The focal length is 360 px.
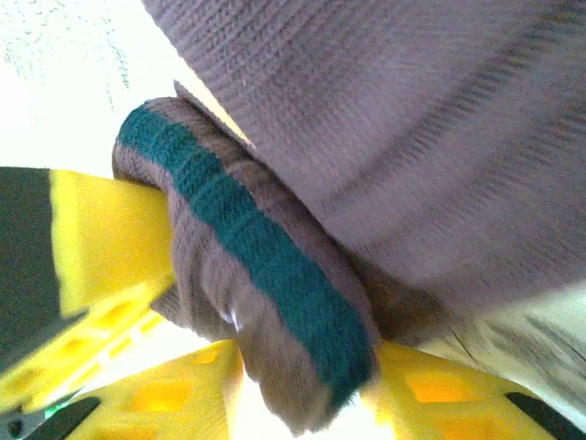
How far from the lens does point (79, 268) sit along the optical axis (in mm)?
75

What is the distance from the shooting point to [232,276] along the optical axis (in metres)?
0.082

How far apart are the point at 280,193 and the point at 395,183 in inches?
1.04

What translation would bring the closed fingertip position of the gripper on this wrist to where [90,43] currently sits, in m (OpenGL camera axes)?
(-0.088, 0.110, -0.056)

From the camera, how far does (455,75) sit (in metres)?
0.061

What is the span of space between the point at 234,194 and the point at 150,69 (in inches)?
3.02

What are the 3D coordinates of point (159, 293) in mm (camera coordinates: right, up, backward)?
(-36, -20, -95)

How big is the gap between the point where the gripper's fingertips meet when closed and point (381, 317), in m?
0.023

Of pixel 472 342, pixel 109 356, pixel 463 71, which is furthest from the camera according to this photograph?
pixel 109 356

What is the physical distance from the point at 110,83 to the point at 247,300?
123 mm

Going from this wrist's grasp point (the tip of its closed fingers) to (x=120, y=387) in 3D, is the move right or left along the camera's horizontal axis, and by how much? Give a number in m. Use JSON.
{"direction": "left", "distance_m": 0.035}

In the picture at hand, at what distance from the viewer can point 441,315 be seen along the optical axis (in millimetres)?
84

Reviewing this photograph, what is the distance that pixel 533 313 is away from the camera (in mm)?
71

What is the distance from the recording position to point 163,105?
9.8 centimetres

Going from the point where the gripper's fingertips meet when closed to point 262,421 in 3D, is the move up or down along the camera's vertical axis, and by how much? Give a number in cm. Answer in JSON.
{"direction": "down", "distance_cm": 5.5}

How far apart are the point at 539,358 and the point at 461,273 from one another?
0.89 inches

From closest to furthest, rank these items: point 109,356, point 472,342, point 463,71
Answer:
point 463,71
point 472,342
point 109,356

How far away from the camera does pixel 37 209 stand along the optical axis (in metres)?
0.078

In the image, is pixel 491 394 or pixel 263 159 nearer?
pixel 491 394

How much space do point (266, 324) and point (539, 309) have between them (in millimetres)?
56

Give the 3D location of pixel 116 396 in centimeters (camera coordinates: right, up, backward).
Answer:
(-3.2, -3.2, -6.4)

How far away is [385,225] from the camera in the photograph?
3.12 inches

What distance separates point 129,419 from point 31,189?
2.19 inches

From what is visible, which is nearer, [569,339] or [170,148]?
[569,339]

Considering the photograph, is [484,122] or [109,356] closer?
[484,122]

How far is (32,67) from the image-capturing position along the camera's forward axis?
7.91 inches

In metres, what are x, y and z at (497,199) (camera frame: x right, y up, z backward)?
(0.038, 0.004, -0.066)
